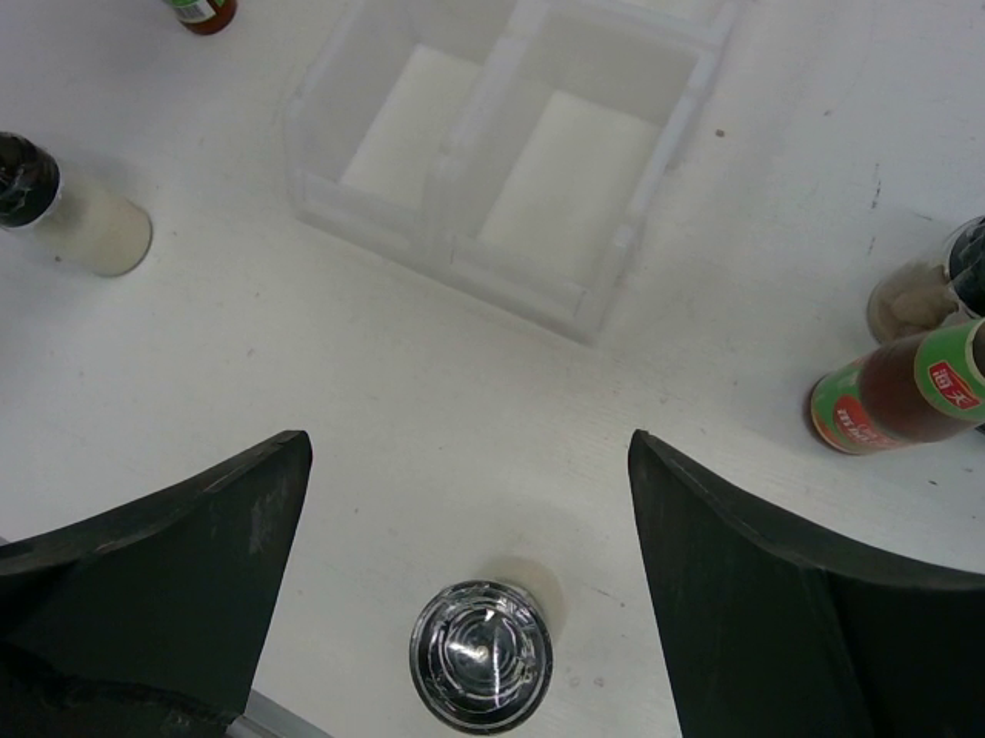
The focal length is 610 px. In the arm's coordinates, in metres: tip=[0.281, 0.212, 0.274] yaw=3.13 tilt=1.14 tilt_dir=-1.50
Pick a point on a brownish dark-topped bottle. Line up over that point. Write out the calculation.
Brownish dark-topped bottle: pixel (922, 294)
Going straight down, the gripper lands at: (548, 498)
Offset right in the image ≈ 0.212 m
Offset up in the image ≈ 0.108 m
Image right, in the arm's axes = (cos(yaw), sin(yaw)) = (cos(3.13), sin(3.13)) = (-1.000, 0.012)
Image up, in the arm's axes = (-sin(yaw), cos(yaw)) = (-0.012, -1.000)
Move = offset right × image right + offset up × image up = 0.212 × (-1.000, 0.012) + 0.108 × (-0.012, -1.000) = (-0.213, -0.105) m
Target = tip + move = (0.281, 0.212) + (-0.213, -0.105) = (0.068, 0.107) m
Length of the move = √((-0.213)² + (-0.105)²) = 0.237 m
Lined up already (within 0.02 m)? 0.237 ≥ 0.02, so no
